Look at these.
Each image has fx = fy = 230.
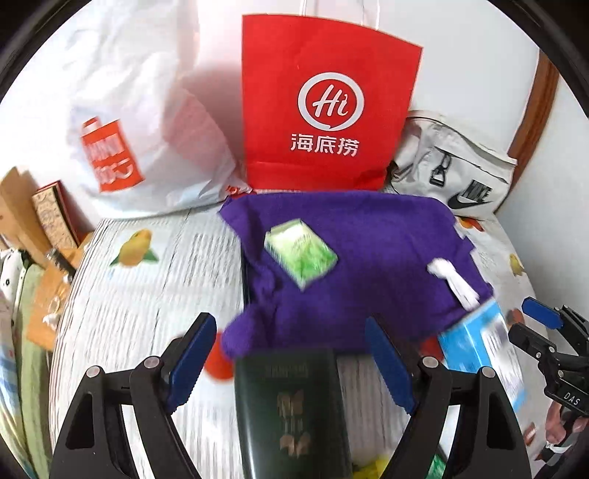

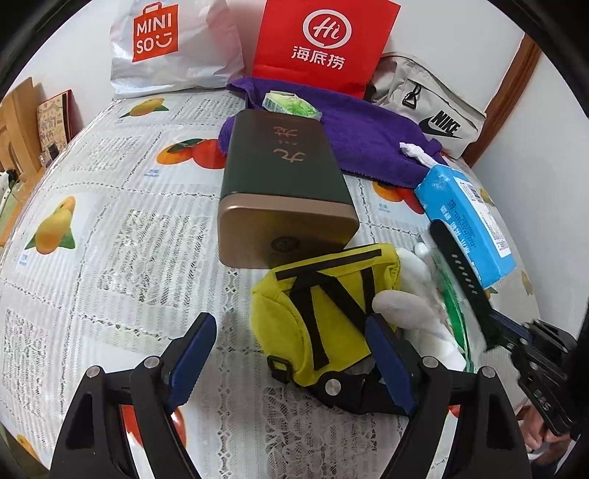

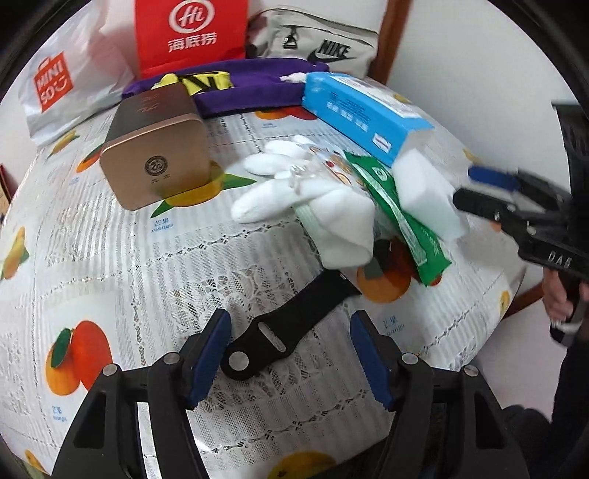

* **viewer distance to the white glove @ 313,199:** 13.4 centimetres
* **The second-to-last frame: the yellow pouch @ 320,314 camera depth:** 13.0 centimetres
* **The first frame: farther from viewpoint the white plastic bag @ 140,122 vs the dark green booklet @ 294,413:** the white plastic bag
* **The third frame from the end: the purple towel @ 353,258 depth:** 28.4 centimetres
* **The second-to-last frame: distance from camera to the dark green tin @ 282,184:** 11.9 centimetres
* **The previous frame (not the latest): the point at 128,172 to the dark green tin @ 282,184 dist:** 17.4 centimetres
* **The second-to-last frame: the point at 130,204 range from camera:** 15.7 centimetres
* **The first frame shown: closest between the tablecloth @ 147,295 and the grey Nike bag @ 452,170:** the tablecloth
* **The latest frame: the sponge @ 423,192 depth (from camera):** 13.5 centimetres
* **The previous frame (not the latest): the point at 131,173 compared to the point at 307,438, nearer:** the point at 307,438
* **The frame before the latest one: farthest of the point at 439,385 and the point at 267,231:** the point at 267,231
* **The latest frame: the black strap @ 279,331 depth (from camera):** 12.0 centimetres
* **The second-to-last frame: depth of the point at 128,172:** 17.4 centimetres
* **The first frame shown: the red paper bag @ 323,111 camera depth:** 24.6 centimetres
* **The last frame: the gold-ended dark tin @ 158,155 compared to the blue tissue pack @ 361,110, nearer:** the gold-ended dark tin
